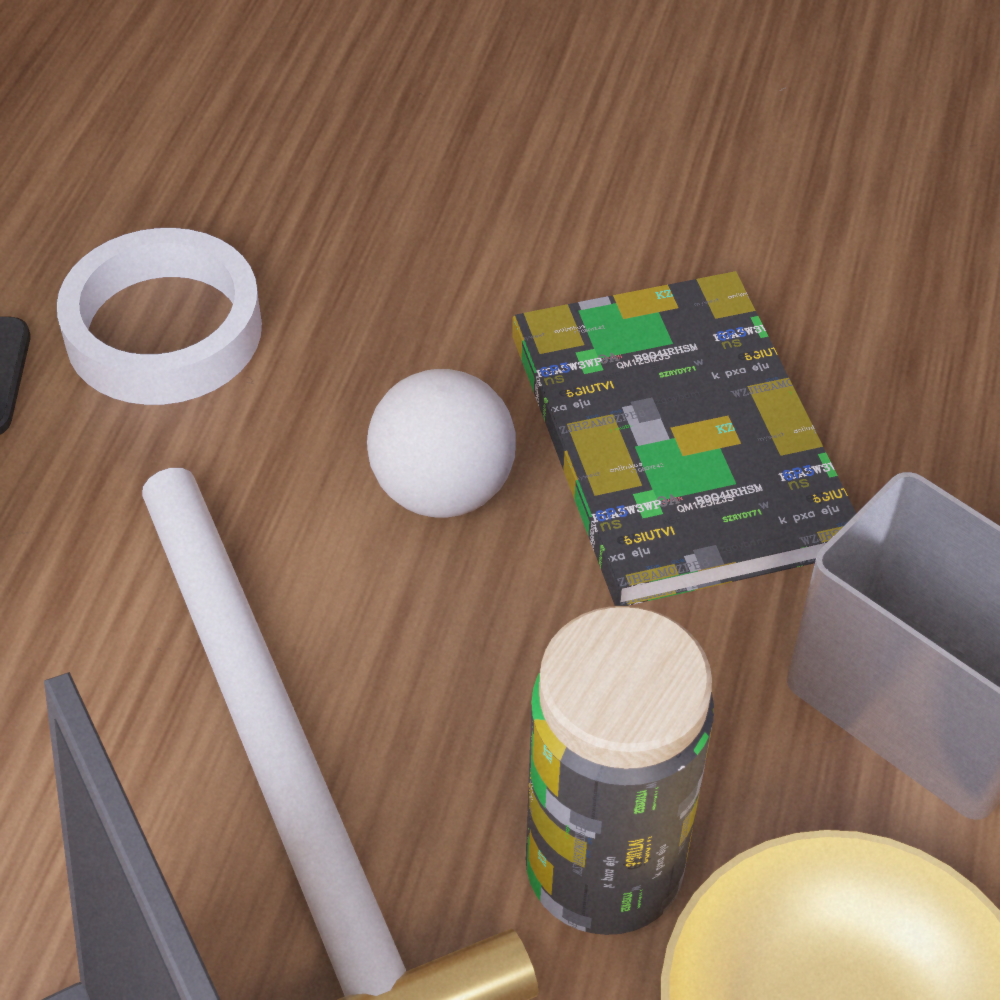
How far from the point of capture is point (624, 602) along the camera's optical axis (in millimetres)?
810

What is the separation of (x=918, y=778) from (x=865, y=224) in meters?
0.334

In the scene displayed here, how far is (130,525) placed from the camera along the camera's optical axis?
83.6 cm

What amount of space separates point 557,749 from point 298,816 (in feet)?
0.475

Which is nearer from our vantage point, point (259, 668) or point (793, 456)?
point (259, 668)

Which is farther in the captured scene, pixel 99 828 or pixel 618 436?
pixel 618 436

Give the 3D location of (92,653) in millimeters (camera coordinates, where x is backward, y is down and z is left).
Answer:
(-793, 67, 178)

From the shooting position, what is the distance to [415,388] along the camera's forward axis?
802 millimetres

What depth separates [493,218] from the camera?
0.962 meters

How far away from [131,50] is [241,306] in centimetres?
24.3

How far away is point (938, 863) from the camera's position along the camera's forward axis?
0.695 meters

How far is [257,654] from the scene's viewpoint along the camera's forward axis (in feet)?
2.510

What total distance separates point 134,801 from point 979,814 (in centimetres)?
34.7

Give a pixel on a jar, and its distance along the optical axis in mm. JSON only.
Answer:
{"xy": [616, 767], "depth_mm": 613}

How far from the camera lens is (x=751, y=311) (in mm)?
900

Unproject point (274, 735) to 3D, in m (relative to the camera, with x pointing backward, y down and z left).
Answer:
(-0.739, 0.096, 0.092)

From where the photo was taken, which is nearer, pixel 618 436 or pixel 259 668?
pixel 259 668

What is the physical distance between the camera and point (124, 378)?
868 millimetres
